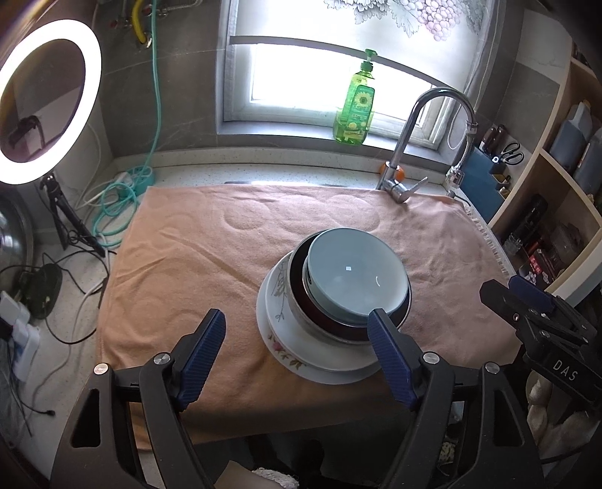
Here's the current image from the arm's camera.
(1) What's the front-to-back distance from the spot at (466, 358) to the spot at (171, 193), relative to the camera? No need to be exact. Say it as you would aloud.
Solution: fifteen centimetres
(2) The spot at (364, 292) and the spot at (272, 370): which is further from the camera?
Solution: the spot at (272, 370)
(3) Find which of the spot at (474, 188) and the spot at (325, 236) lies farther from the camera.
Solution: the spot at (474, 188)
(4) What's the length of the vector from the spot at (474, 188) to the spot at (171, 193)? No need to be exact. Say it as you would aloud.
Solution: eighty-nine centimetres
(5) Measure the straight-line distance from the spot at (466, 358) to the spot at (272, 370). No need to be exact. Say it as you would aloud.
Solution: thirty-two centimetres
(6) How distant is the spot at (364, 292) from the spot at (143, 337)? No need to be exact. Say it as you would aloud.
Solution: twenty-nine centimetres
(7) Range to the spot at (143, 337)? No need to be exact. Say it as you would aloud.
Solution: twenty-five centimetres
